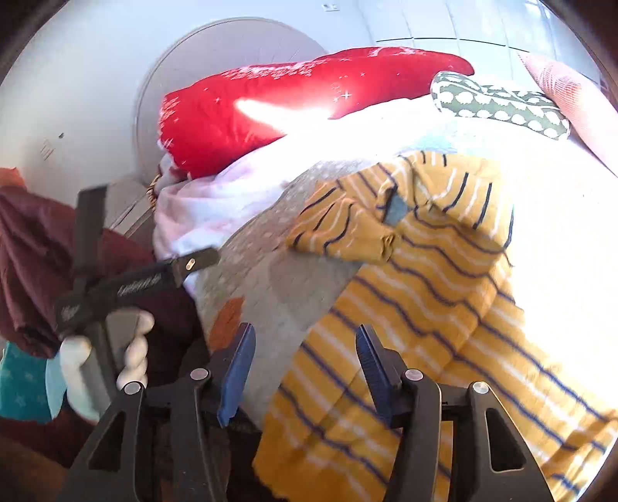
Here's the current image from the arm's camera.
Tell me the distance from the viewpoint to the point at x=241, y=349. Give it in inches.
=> It's roughly 3.6 inches from the lens.
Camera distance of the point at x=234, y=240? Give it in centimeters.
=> Roughly 34.1 centimeters from the viewpoint.
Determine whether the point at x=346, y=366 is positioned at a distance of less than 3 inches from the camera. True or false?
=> False.
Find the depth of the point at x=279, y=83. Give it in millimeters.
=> Approximately 498 millimeters.
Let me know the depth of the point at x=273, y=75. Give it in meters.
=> 0.496 meters or so.
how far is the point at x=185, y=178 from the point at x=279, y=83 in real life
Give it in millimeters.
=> Close to 411 millimeters.
